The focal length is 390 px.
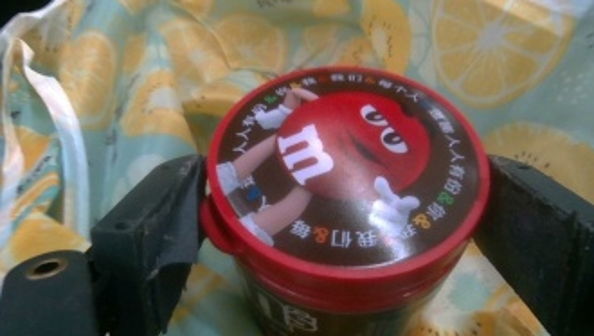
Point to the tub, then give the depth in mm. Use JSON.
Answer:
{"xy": [346, 205], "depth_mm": 75}

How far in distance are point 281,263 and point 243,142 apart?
2.9cm

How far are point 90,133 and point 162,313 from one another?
0.097m

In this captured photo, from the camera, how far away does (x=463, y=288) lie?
144 millimetres

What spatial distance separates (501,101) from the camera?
0.463 feet

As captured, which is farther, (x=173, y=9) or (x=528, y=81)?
(x=173, y=9)

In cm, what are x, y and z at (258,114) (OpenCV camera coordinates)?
(-0.9, -1.3, 9.1)

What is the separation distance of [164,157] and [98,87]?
48 mm

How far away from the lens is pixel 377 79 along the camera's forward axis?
0.096 metres

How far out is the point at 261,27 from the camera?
0.220m

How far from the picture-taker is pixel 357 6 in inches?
7.15

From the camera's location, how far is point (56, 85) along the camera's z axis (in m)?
0.149

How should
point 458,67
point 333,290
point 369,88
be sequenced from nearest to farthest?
point 333,290
point 369,88
point 458,67

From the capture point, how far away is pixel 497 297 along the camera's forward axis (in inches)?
5.51

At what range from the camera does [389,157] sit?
82mm

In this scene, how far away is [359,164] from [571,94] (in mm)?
98

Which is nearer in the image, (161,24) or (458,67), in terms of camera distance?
(458,67)

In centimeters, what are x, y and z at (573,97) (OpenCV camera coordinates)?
(9.5, -2.4, 13.1)
